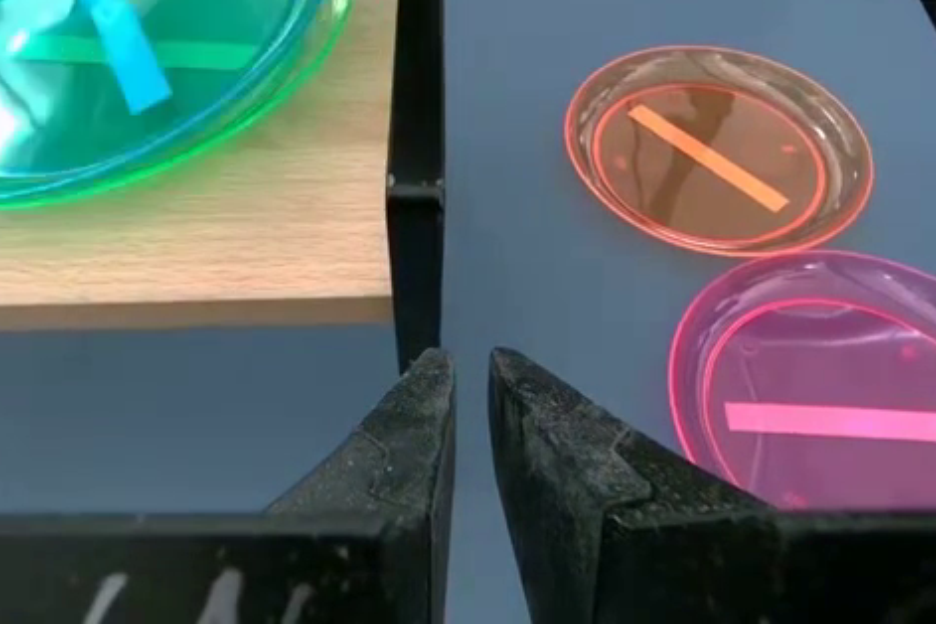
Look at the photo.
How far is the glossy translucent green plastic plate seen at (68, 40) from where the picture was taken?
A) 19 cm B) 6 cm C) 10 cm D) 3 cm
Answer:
A
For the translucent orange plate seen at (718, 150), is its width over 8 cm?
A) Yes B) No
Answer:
A
